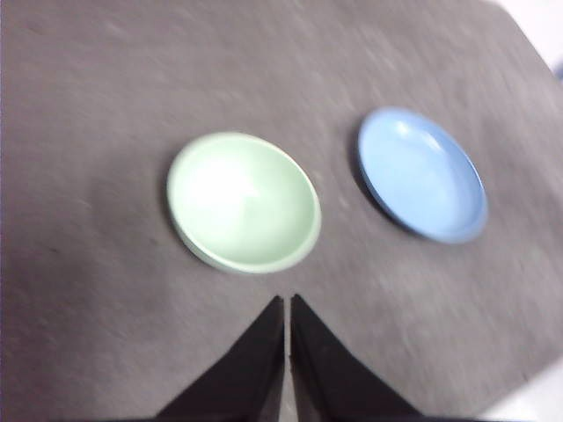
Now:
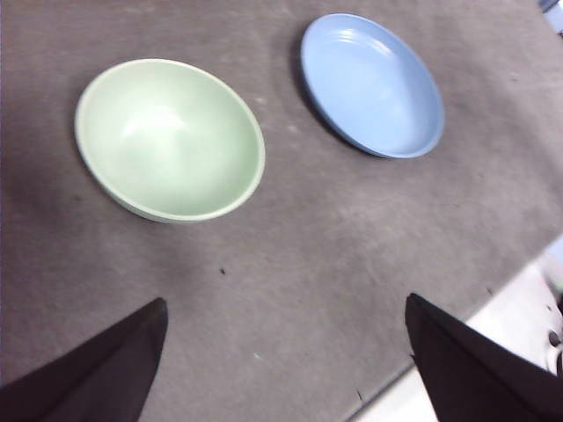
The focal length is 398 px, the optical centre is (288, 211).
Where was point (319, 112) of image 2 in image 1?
[368, 190]
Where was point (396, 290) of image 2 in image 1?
[430, 364]
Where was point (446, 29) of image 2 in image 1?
[492, 128]
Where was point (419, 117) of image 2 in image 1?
[461, 204]
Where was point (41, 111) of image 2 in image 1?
[141, 166]
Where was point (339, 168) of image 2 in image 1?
[382, 241]
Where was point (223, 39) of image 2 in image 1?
[291, 122]
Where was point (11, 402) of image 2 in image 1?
on the gripper
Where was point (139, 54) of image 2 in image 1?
[222, 129]
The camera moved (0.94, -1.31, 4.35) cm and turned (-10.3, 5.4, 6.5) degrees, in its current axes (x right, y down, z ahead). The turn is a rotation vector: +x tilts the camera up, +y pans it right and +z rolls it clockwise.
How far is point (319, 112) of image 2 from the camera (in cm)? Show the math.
Same point in image 1: (368, 190)
Lens distortion: small
Corrected for the turn = (368, 190) rotated by (10.3, -5.4, -6.5) degrees = (324, 111)
Shift in x = 324 − 319 = 5 px, too small to triangulate
Depth by eye ≈ 45.6 cm
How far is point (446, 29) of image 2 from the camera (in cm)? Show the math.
Same point in image 1: (492, 128)
Lens distortion: small
Corrected for the turn = (492, 128) rotated by (10.3, -5.4, -6.5) degrees = (442, 34)
Shift in y = 34 − 29 = 5 px, too small to triangulate
Depth by eye ≈ 65.1 cm
